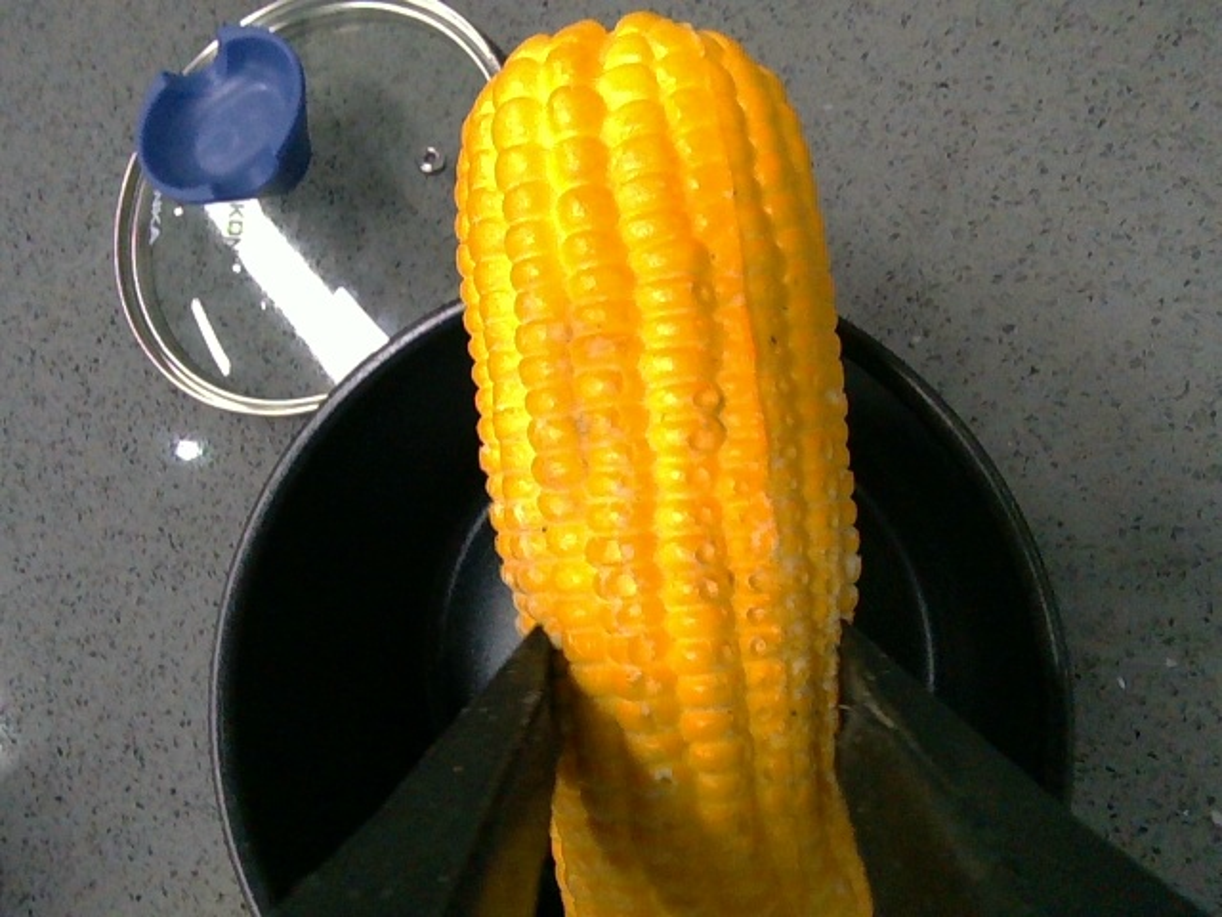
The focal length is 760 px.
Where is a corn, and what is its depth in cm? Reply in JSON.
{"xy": [642, 256], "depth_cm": 8.8}
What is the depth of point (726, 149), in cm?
8.9
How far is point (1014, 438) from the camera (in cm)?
20.7
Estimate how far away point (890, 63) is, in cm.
23.4
